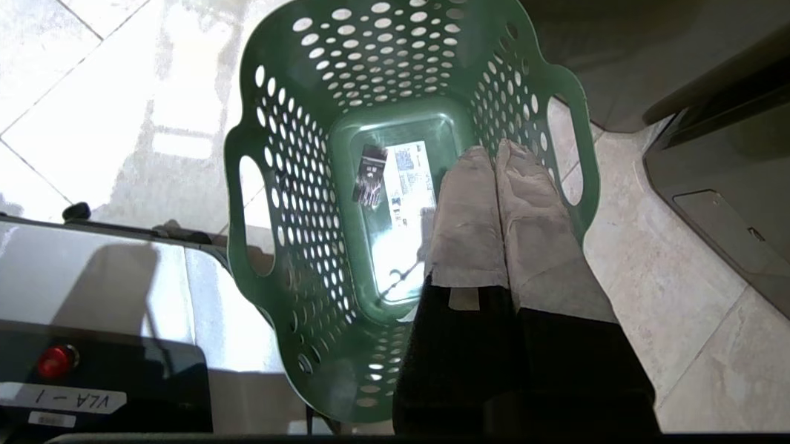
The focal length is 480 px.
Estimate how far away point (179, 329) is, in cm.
46.0
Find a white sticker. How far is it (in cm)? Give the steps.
Position in the image: (44, 419)
Endpoints: (29, 416), (75, 422)
Apparent span = sqrt((75 - 29)^2 + (422 - 416)^2) = 46 px
Physical span ≈ 4.1 cm
Distance = focal length * physical span / apparent span = 480 * 4.1 / 46 = 42.8 cm
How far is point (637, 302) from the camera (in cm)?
77.5
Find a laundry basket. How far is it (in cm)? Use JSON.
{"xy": [397, 63], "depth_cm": 62.8}
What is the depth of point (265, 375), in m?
0.47
